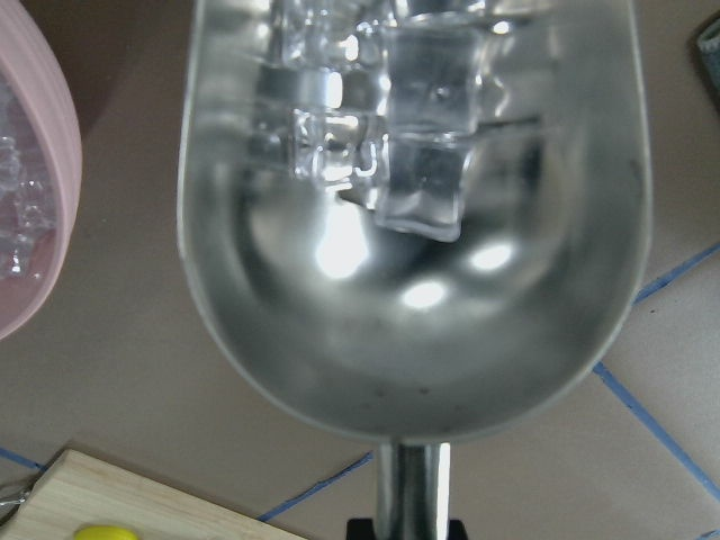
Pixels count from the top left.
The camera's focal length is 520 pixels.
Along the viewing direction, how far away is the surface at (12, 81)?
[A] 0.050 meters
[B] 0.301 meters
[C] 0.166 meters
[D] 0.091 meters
[C] 0.166 meters
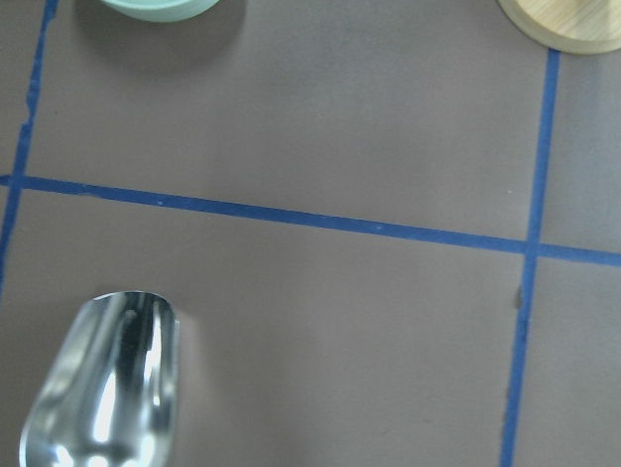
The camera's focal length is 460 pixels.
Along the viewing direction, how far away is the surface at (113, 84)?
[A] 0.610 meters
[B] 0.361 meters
[B] 0.361 meters
